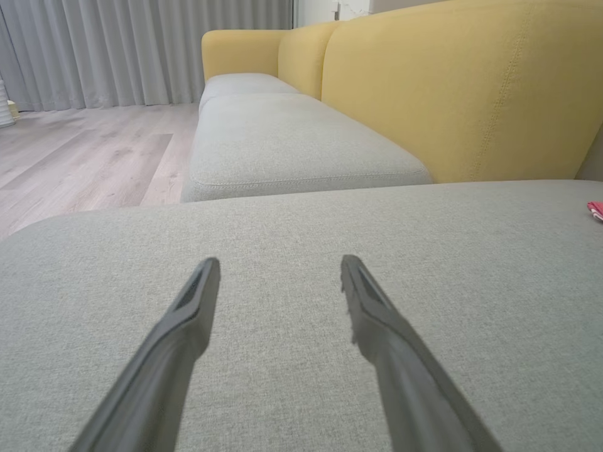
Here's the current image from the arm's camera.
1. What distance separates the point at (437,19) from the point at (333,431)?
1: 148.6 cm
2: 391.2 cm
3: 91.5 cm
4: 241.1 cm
3
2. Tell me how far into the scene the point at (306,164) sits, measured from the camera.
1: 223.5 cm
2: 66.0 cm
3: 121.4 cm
2
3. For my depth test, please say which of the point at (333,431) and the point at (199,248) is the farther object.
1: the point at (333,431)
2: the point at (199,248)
2
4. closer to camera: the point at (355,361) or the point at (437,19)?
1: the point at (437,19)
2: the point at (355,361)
2
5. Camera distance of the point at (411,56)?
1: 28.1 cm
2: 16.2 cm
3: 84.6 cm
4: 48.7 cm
3
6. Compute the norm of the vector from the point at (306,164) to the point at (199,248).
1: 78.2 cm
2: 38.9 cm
2
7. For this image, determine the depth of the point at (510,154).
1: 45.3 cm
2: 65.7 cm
2
